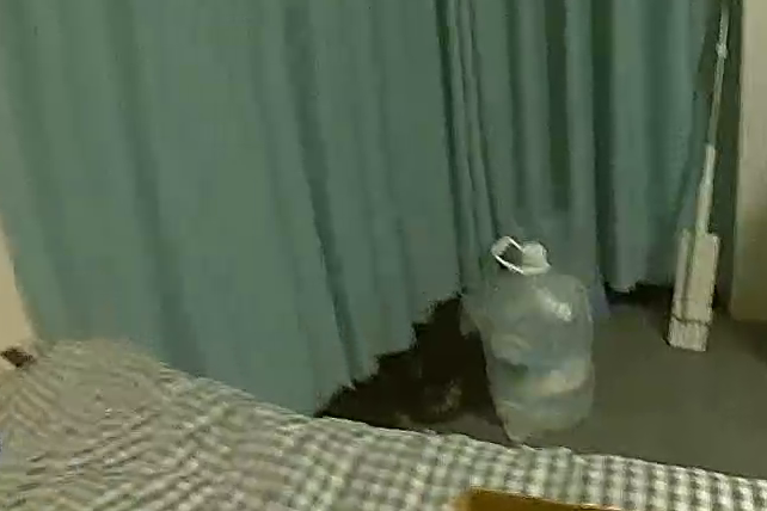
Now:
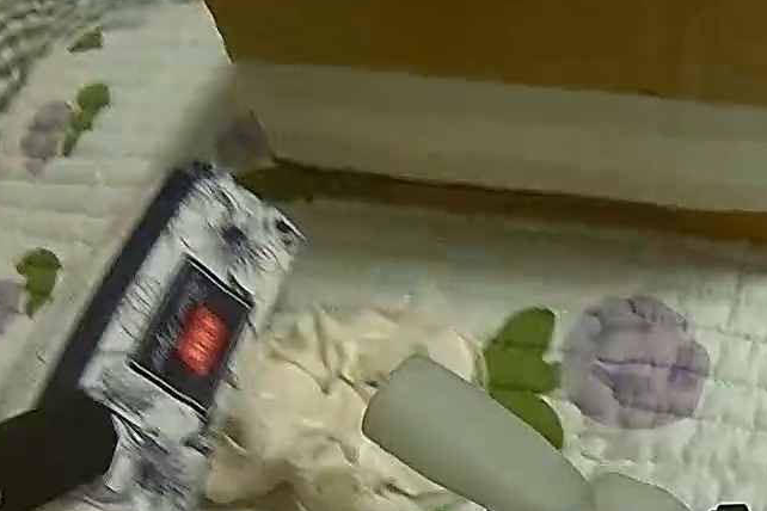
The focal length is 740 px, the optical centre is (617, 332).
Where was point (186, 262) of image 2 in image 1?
out of view
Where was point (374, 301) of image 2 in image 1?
out of view
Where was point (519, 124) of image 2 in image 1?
out of view
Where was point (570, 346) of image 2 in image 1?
out of view
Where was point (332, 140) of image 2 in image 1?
out of view
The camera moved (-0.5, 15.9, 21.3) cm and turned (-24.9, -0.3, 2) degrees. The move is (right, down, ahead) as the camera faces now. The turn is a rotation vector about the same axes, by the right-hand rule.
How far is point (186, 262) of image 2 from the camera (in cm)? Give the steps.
Match in image 1: out of view, so can't triangulate
Depth by eye ≈ 17.0 cm
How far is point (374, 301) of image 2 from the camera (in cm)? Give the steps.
Match in image 1: out of view, so can't triangulate
Depth by eye ≈ 23.2 cm
